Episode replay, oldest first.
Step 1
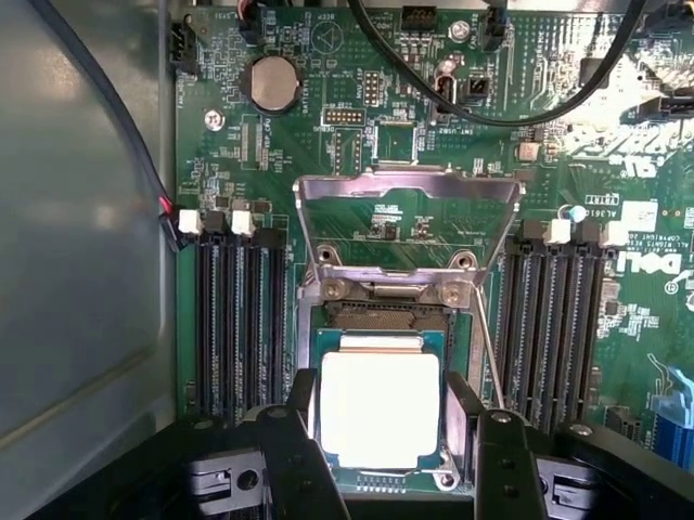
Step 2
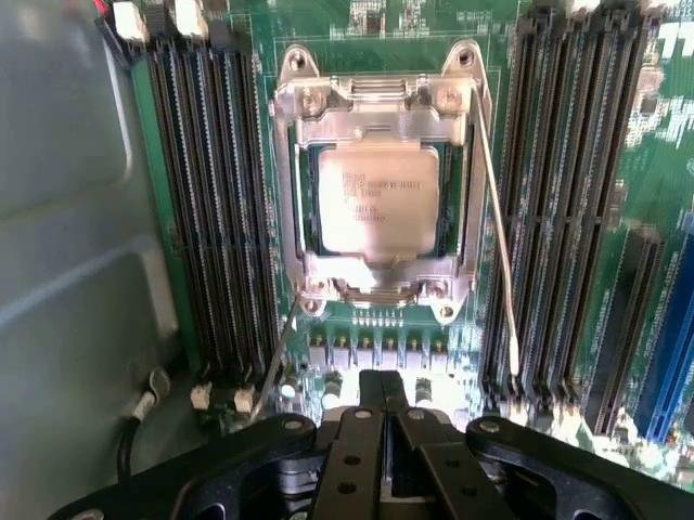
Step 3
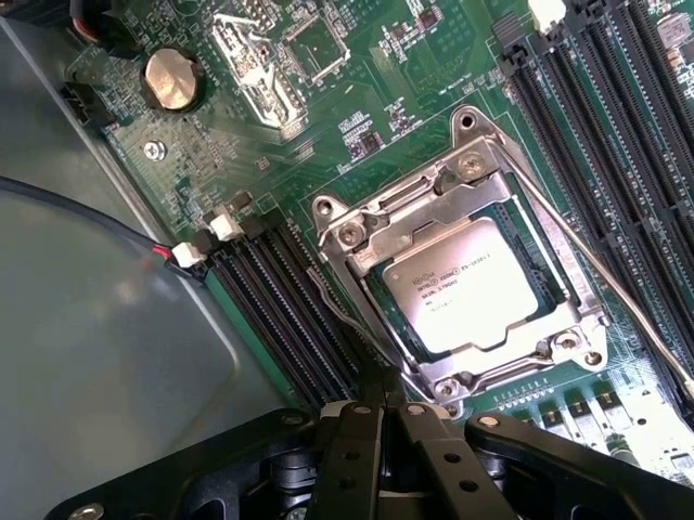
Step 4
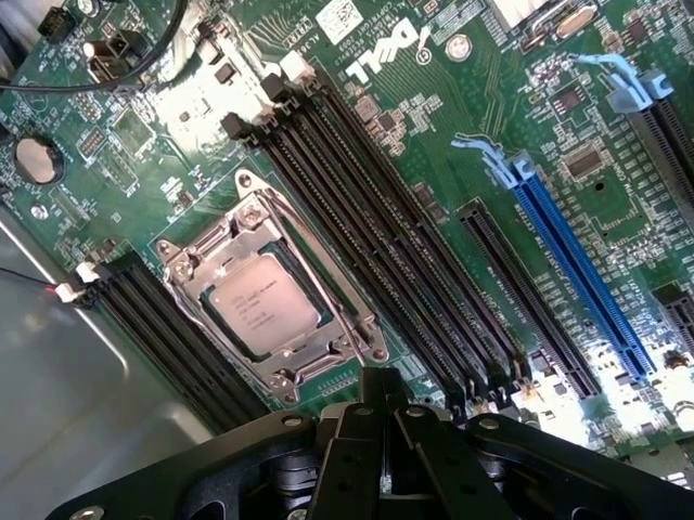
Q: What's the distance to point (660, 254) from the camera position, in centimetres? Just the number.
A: 14.9
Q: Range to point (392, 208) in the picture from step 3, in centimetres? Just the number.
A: 14.5
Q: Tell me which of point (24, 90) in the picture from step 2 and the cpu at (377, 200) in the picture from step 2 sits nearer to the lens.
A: point (24, 90) in the picture from step 2
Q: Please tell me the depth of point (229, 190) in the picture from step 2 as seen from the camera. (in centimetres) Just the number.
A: 16.5
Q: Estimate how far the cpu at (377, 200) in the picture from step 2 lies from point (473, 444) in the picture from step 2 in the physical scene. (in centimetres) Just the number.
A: 8.8
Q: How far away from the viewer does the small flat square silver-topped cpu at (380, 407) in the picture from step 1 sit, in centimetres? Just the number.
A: 14.1
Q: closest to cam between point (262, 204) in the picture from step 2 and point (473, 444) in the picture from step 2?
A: point (473, 444) in the picture from step 2
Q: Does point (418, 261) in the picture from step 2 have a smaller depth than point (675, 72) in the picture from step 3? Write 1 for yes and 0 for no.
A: 0
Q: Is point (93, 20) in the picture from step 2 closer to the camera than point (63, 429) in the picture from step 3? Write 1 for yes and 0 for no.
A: 0
